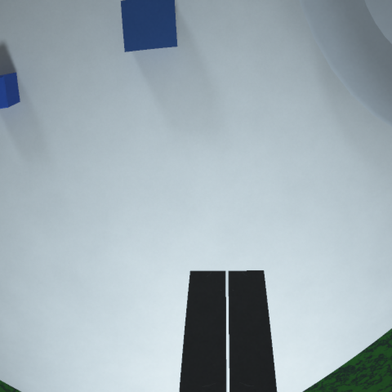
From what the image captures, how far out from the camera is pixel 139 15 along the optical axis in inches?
6.34

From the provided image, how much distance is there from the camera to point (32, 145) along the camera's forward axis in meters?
0.21

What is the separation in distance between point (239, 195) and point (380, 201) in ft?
0.38

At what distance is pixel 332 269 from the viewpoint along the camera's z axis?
0.27 m

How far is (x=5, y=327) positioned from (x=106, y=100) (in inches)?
9.26

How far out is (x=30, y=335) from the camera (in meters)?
0.29

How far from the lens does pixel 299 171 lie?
23.4 cm

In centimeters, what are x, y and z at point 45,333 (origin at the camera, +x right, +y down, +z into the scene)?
(-14.1, 12.6, 28.8)

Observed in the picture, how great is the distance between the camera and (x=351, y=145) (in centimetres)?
22.7

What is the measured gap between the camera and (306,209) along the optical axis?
0.810 ft

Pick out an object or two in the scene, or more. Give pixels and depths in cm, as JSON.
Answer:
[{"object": "block", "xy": [149, 24], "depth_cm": 16.4}]

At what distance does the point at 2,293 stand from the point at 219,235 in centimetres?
19.4

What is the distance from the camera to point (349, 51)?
0.600 ft

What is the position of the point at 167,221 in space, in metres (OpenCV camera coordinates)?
(-0.020, 0.017, 0.244)
